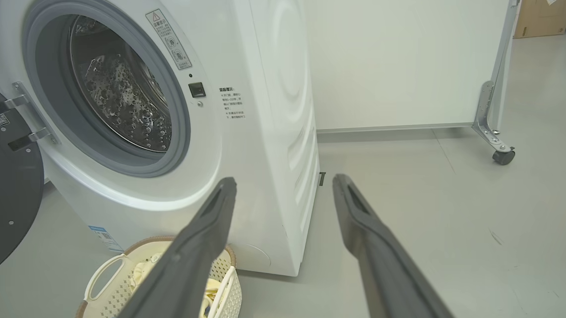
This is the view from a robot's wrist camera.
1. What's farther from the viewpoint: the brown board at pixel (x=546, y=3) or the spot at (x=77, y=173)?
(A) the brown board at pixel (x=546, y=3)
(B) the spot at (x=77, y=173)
A
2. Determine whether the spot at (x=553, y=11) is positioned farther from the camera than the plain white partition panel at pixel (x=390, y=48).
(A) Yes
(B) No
A
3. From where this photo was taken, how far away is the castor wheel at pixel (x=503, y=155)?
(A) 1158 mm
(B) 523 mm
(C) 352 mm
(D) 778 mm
D
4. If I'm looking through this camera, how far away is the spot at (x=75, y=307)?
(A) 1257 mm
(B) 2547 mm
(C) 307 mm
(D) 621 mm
D
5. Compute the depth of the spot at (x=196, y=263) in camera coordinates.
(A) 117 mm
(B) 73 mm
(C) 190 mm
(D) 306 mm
B
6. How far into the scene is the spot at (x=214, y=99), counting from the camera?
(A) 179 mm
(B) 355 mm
B
